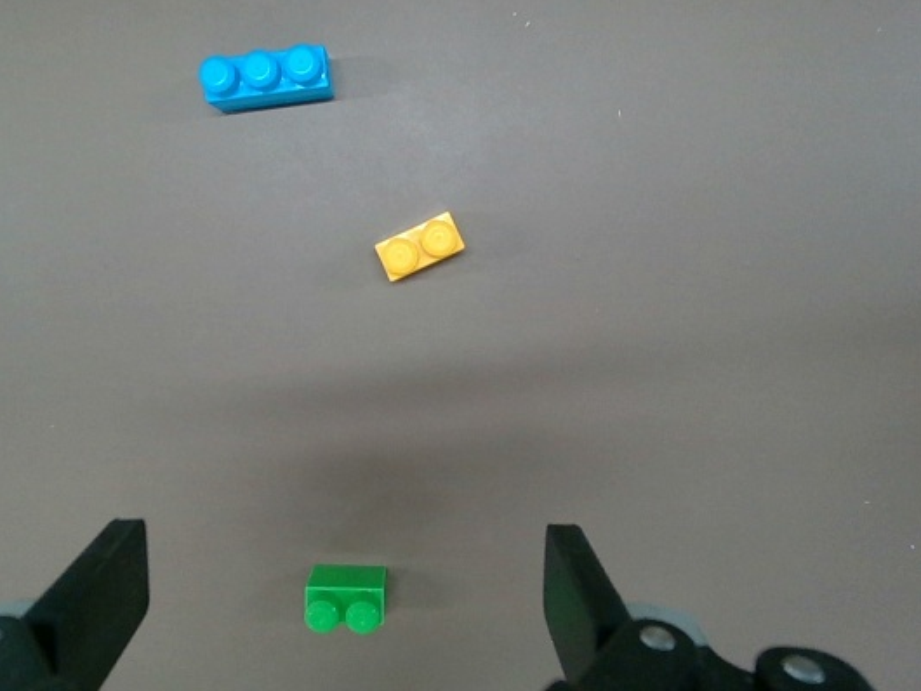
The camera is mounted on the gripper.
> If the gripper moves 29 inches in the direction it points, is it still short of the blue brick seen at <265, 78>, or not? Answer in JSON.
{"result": false}
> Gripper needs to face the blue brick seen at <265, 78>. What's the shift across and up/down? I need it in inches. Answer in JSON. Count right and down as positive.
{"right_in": -3.3, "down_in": -7.2}
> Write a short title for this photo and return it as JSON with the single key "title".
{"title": "Gripper Over Scattered Toy Bricks"}
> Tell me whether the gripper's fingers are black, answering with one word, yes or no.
Yes
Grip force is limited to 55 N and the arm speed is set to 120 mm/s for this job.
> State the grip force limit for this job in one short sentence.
The grip force limit is 55 N.
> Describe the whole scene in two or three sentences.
Three toy building bricks, one blue, one yellow and one green, lie spread out on a plain grey surface. The two black fingers of a gripper reach in from the bottom corners, with the green brick between them.
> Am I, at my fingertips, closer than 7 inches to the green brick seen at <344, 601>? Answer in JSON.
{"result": false}
